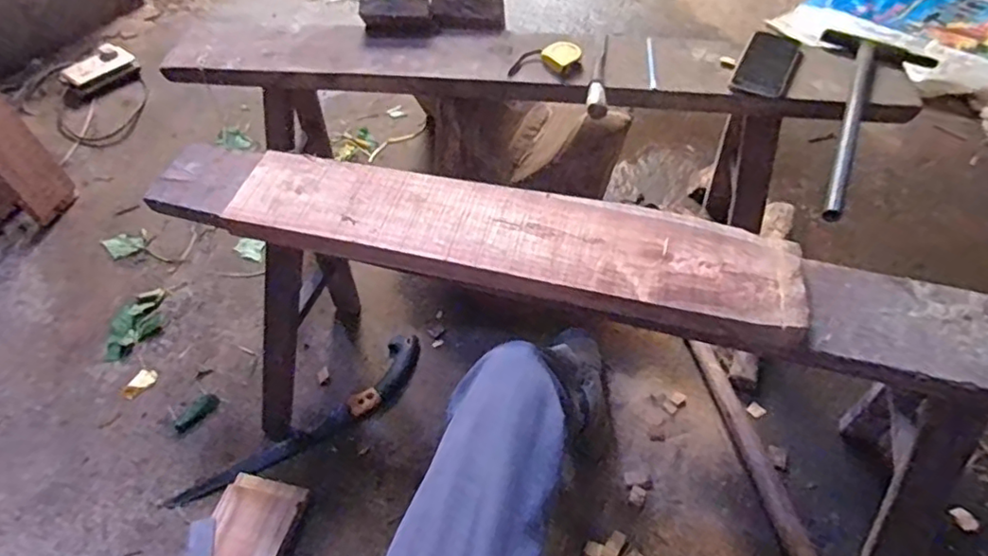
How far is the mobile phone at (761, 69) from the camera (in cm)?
94.1
